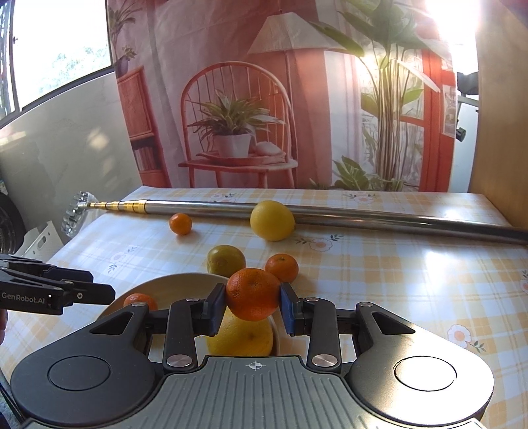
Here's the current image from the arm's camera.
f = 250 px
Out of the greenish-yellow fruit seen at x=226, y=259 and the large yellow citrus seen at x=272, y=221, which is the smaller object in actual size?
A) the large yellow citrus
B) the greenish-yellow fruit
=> B
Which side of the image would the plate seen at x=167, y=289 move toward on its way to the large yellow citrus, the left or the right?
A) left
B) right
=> B
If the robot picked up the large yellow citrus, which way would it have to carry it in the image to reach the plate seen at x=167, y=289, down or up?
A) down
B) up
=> A
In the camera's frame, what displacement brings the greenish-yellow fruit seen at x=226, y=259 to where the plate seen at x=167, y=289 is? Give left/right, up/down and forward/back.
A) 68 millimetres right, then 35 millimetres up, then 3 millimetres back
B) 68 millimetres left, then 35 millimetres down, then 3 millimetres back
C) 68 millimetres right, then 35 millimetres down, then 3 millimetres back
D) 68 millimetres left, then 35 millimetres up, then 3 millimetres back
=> B
